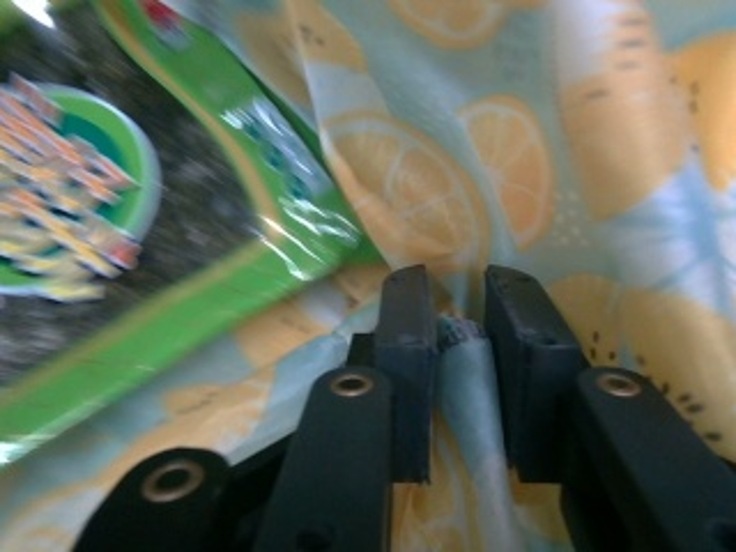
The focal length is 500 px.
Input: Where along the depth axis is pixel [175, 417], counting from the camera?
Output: Approx. 0.101 m.
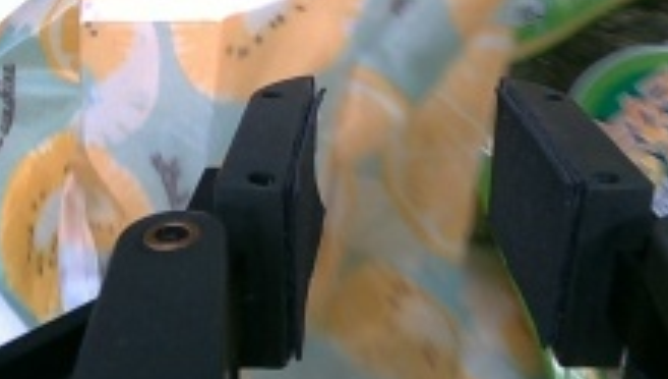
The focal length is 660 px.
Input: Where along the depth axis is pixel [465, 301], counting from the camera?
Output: Approx. 0.164 m.
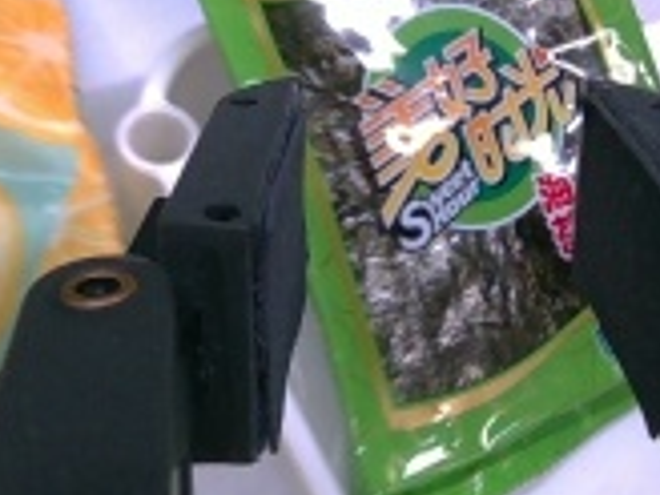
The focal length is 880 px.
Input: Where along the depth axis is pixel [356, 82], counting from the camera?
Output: Approx. 0.182 m.
